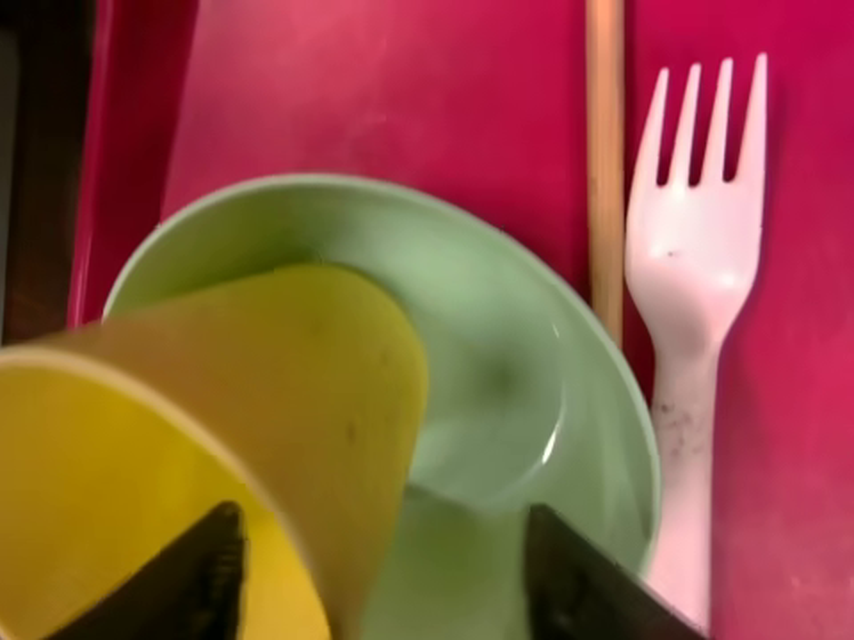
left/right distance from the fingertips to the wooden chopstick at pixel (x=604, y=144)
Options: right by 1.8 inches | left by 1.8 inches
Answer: right by 1.8 inches
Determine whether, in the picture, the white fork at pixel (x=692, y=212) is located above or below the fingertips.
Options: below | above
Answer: above
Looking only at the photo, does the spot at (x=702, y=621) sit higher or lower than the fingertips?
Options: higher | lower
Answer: lower
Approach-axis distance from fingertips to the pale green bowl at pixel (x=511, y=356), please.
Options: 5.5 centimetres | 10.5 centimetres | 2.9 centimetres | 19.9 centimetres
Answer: 5.5 centimetres
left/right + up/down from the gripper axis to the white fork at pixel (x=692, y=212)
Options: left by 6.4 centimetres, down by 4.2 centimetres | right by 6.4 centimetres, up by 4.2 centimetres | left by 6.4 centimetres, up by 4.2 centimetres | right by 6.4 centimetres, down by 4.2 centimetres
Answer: right by 6.4 centimetres, up by 4.2 centimetres
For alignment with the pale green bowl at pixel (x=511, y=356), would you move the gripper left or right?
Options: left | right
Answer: right
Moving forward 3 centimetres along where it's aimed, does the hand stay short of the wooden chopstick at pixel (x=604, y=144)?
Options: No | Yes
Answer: Yes
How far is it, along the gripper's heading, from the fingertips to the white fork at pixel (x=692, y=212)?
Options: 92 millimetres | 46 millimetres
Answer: 46 millimetres
